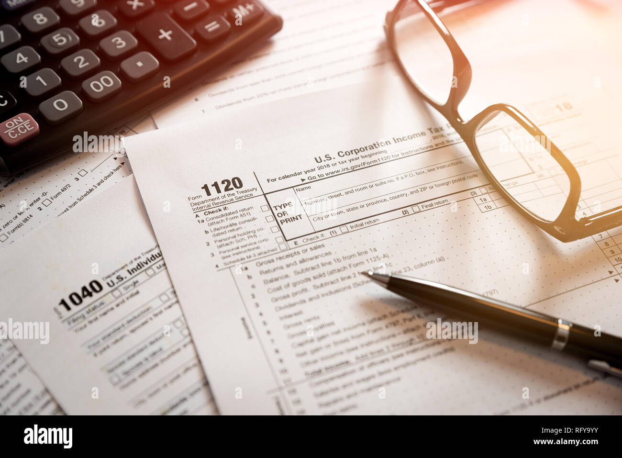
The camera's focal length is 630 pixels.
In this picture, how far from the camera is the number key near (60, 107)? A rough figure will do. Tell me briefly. 230 millimeters or so.
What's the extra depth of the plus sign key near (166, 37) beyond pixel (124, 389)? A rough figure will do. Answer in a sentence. Depth difference is 56 millimeters.
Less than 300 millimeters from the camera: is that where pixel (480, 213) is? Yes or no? yes
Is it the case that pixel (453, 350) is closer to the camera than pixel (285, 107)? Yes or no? yes
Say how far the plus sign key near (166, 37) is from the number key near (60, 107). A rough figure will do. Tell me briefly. Approximately 51 millimeters.
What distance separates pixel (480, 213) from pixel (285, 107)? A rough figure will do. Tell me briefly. Looks like 86 millimeters.
